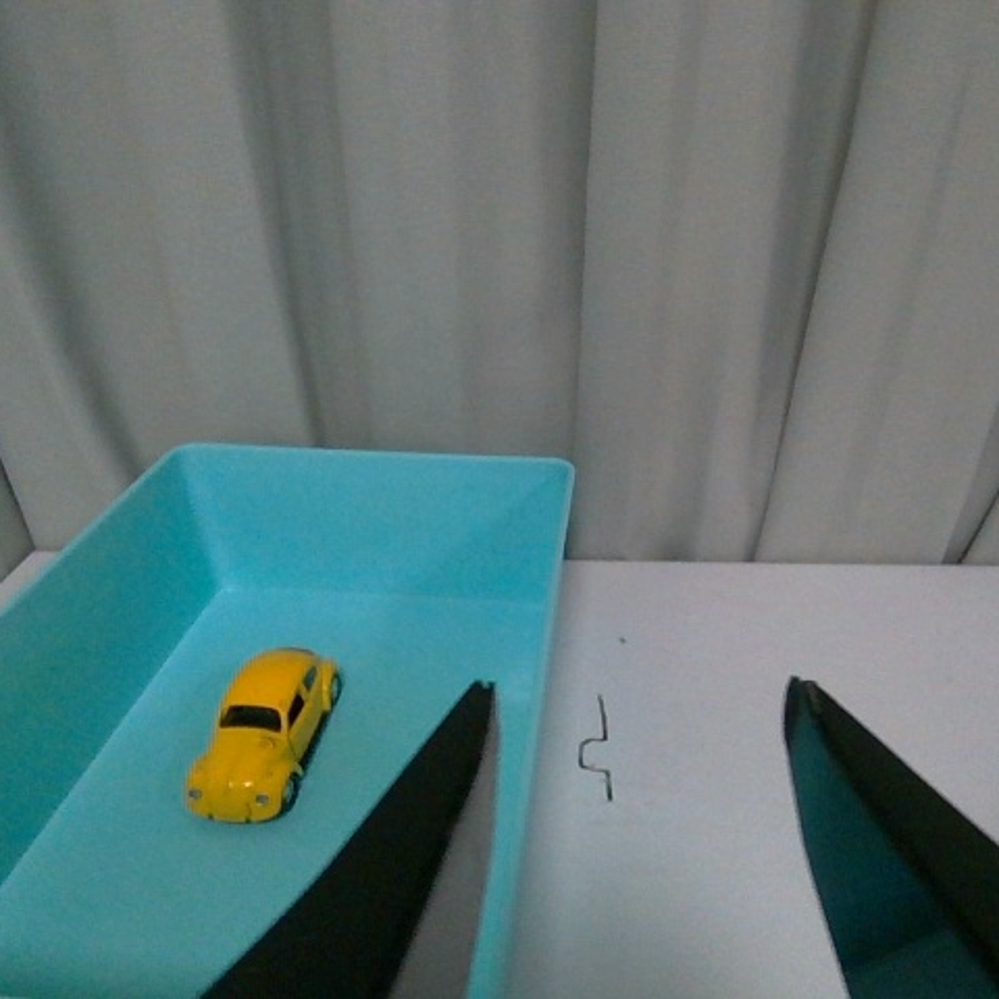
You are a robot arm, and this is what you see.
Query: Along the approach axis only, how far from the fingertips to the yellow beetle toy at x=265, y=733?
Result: approximately 204 mm
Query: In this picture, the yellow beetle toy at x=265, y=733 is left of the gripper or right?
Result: left
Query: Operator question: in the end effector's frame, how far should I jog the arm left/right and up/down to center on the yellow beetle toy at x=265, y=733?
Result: 142 mm to the left, 212 mm down
